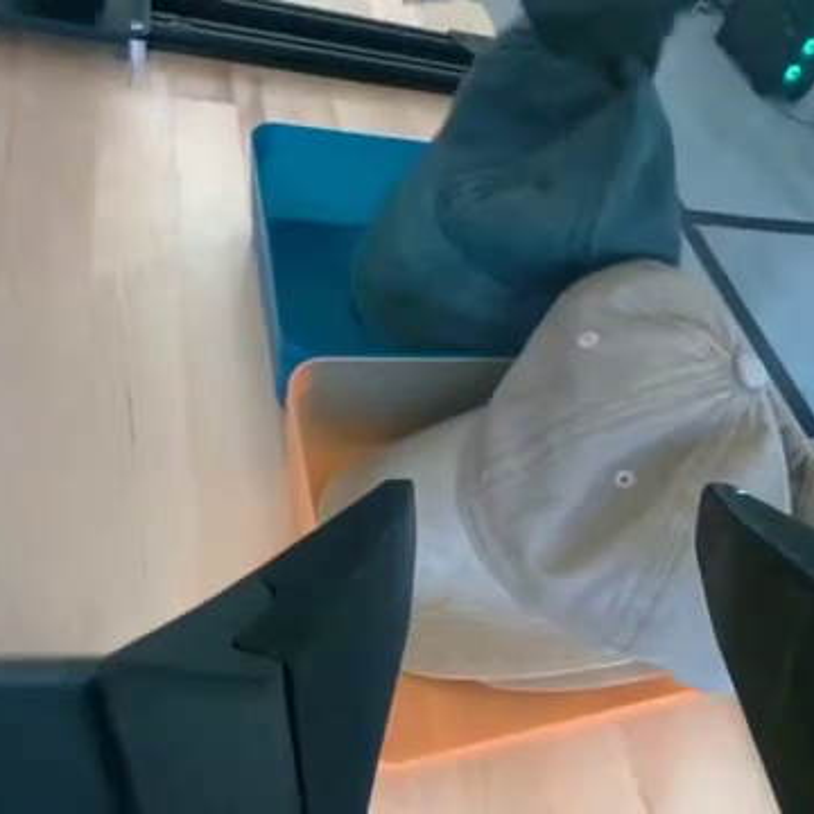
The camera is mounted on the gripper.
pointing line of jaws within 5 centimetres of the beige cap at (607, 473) no
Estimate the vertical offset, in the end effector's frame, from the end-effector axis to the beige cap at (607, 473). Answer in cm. 7.3 centimetres down
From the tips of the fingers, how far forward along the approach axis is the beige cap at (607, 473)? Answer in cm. 17.0 centimetres
